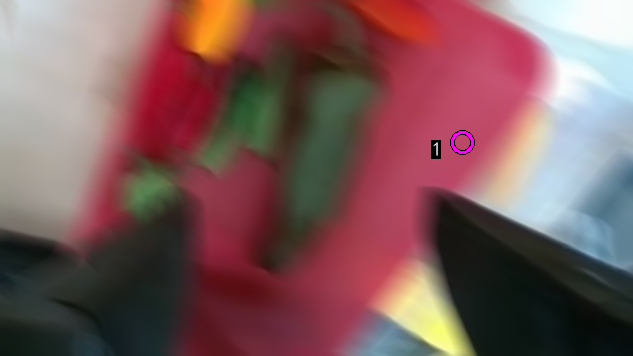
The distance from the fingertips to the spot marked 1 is 10 cm.
